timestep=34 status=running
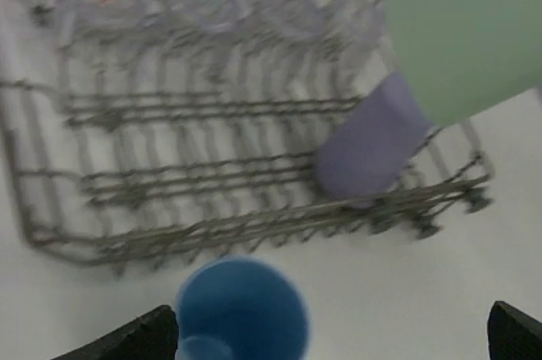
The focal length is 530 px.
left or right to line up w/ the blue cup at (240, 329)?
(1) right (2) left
(2)

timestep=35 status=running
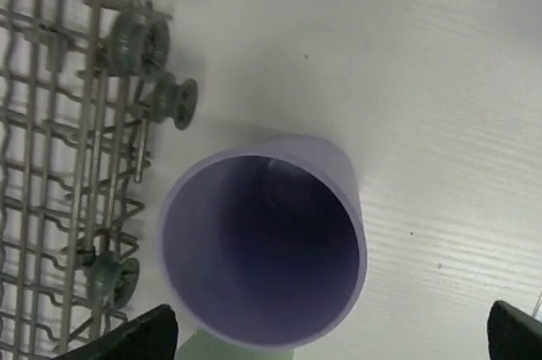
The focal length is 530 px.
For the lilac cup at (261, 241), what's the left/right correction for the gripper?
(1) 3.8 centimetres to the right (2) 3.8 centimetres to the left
(2)

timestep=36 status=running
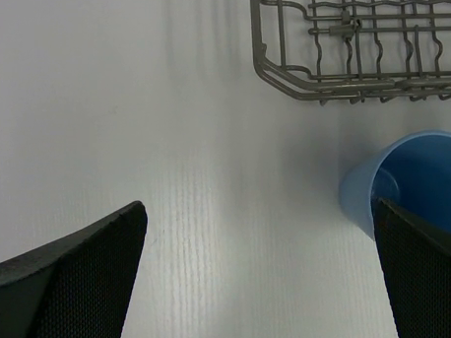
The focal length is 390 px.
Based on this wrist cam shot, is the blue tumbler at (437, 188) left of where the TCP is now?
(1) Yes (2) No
(2)

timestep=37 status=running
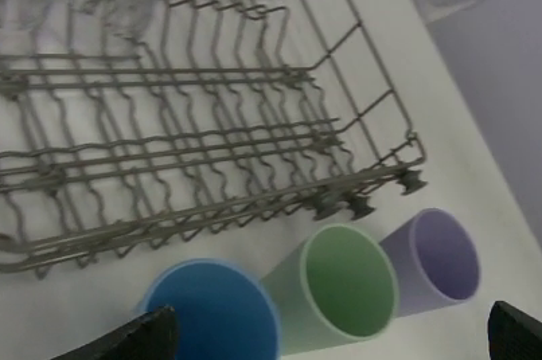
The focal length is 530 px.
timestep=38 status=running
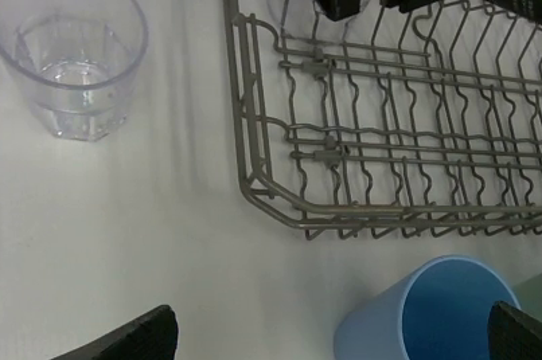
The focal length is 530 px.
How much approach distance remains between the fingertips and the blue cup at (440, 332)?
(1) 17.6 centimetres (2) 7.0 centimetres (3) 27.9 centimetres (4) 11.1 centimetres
(4)

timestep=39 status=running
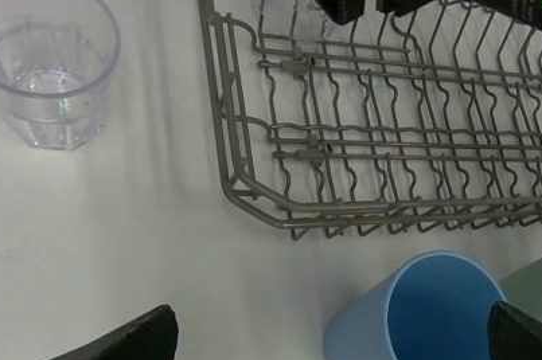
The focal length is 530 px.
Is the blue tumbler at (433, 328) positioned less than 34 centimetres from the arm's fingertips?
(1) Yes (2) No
(1)

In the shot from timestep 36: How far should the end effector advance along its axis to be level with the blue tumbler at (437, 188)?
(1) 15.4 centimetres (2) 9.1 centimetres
(2)

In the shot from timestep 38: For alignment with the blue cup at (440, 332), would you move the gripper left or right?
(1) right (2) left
(1)

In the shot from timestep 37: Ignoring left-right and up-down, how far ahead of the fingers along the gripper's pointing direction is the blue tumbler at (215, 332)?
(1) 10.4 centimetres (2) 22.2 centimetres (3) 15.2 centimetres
(1)

